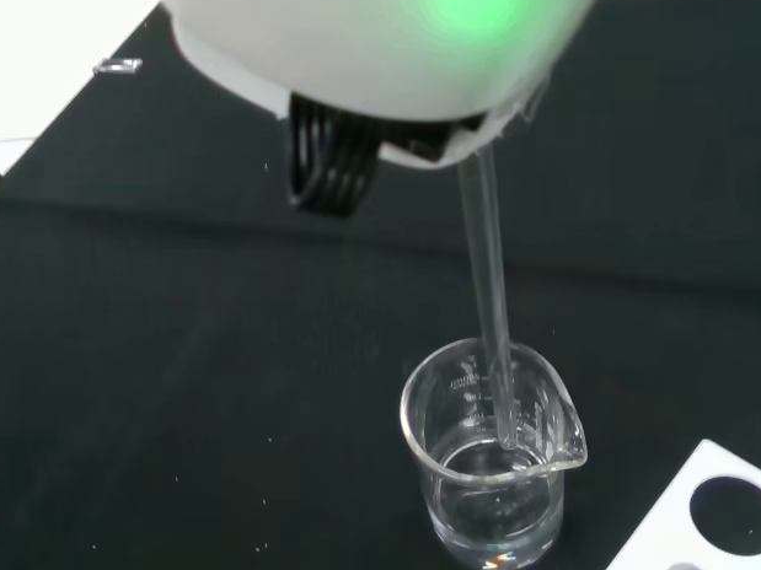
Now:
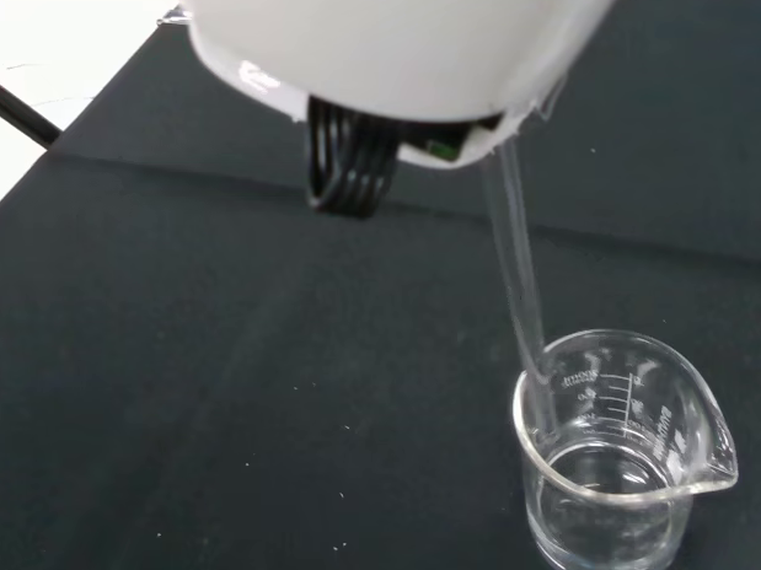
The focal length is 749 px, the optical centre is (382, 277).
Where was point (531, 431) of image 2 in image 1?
[417, 430]
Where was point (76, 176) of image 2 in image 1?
[17, 219]
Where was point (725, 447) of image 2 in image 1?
[577, 433]
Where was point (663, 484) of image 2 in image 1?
[545, 474]
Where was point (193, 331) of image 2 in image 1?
[129, 360]
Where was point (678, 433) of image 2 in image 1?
[548, 424]
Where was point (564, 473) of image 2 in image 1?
[462, 469]
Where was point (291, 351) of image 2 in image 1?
[221, 374]
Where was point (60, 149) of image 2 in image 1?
[0, 193]
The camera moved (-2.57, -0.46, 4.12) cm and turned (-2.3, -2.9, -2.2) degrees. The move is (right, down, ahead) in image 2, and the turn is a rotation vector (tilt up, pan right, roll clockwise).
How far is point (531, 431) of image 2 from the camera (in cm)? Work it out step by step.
In image 1: (417, 430)
Lens distortion: small
Without the rotation = (417, 430) rotated by (2.3, 2.9, 2.2) degrees = (449, 401)
Disparity in x = 449 - 531 = -82 px
Pixels from centre = 449 - 382 = 67 px
Depth = (focal length * move right - pixels from centre * move ahead) / disparity = (749 * (-2.57) - 67 * 4.12) / (-82) = (-1924.93 - 276.04) / (-82) = -2200.97 / (-82) = 26.8 cm
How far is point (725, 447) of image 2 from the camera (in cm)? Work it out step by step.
In image 1: (577, 433)
Lens distortion: small
Without the rotation = (577, 433) rotated by (2.3, 2.9, 2.2) degrees = (611, 412)
Disparity in x = 611 - 725 = -114 px
Pixels from centre = 611 - 382 = 229 px
Depth = (focal length * move right - pixels from centre * move ahead) / disparity = (749 * (-2.57) - 229 * 4.12) / (-114) = (-1924.93 - 943.48) / (-114) = -2868.41 / (-114) = 25.2 cm
